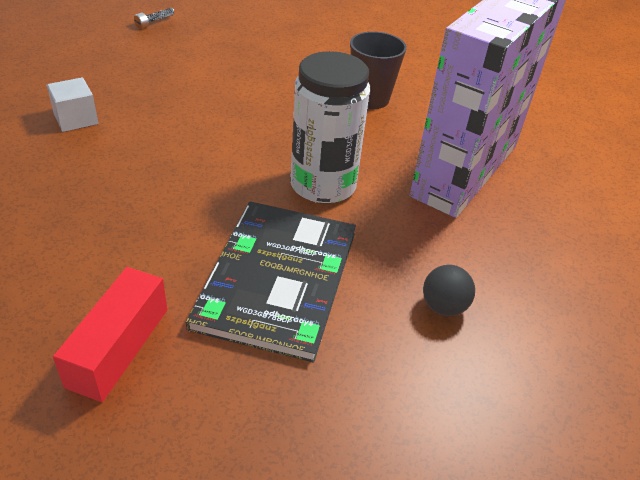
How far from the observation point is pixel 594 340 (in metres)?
0.60

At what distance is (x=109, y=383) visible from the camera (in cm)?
52.0

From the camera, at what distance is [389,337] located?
587 mm

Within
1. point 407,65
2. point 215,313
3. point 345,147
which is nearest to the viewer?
point 215,313

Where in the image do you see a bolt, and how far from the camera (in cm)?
[152,17], 98.7 cm

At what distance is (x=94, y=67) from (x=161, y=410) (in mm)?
567

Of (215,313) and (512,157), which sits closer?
(215,313)

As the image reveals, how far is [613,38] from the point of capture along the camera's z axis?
1082 mm

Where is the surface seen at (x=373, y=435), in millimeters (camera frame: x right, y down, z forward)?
(43, 157, 514)

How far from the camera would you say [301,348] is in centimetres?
55.4

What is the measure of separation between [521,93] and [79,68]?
0.59 metres

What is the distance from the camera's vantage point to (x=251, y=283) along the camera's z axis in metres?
0.60

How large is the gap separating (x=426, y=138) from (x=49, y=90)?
1.482ft

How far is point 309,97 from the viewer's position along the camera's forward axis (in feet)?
2.06

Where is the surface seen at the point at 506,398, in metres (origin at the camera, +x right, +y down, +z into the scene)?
(0.160, 0.136, 0.548)

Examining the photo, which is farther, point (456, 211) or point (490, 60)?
point (456, 211)

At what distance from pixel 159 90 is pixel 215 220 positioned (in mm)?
275

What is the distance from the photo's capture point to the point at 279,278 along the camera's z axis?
612 millimetres
